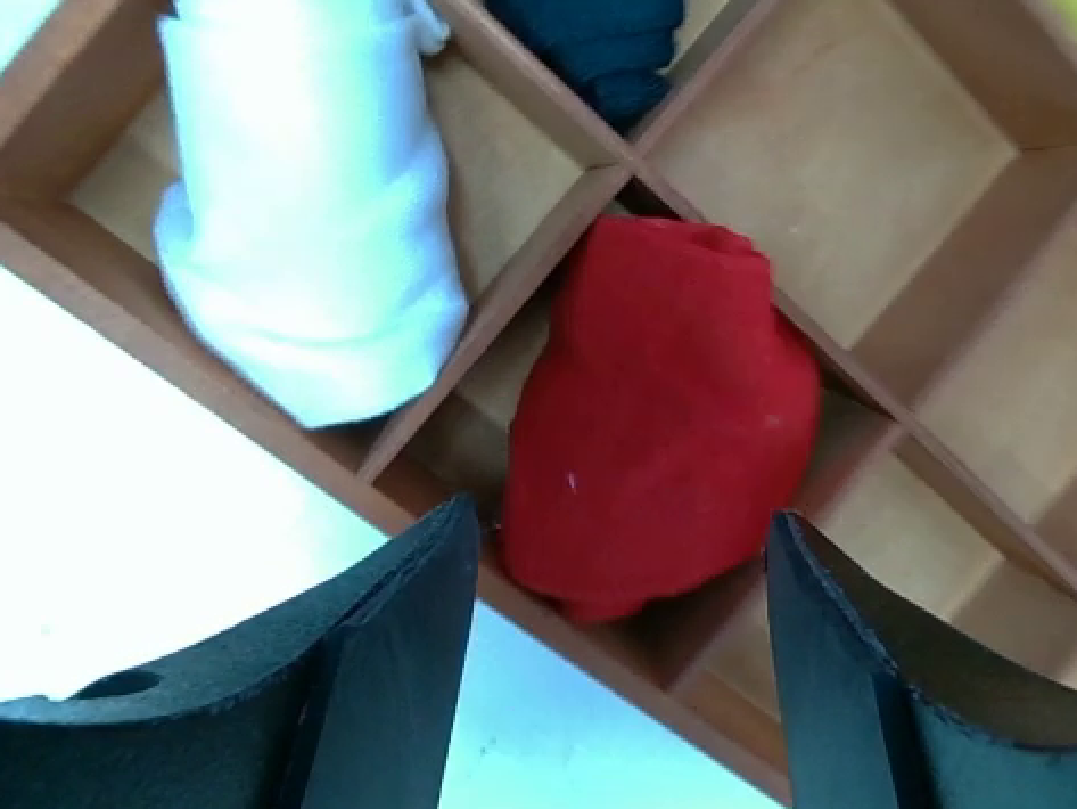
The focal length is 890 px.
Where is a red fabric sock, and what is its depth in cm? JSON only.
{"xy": [663, 431], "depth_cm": 18.1}
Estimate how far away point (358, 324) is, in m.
0.167
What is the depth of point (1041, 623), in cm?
24.3
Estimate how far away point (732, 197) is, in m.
0.227
